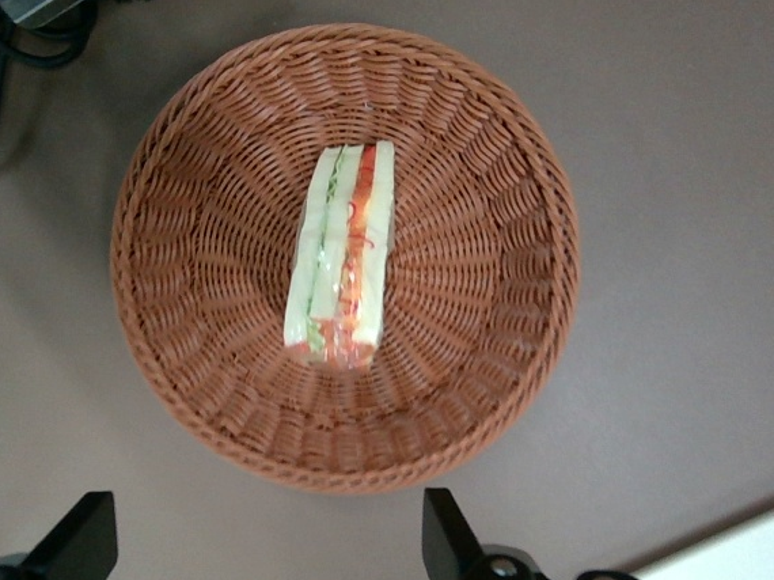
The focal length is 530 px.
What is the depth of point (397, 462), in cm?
37.2
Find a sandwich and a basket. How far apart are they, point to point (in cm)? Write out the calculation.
Sandwich: at (342, 257), depth ≈ 30.2 cm
Basket: at (197, 160), depth ≈ 34.9 cm
Difference in the image plane ≈ 12.0 cm
Depth difference = 34.9 - 30.2 = 4.7 cm
Straight-line distance = sqrt(difference in the image plane^2 + depth difference^2) = sqrt(12.0^2 + 4.7^2) = 12.9 cm
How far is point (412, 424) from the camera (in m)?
0.39
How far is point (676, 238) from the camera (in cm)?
36.8
